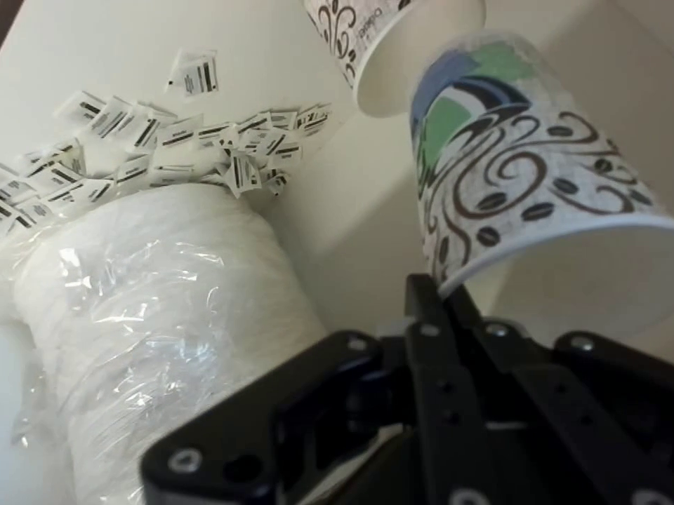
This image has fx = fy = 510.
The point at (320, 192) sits 539mm from the camera.
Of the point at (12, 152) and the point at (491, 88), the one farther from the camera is the point at (12, 152).
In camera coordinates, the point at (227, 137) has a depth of 434mm.
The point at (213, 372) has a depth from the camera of 346mm.
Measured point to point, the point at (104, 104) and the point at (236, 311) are 165mm apart.
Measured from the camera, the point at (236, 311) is 373mm away.
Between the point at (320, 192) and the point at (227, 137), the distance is 133mm.
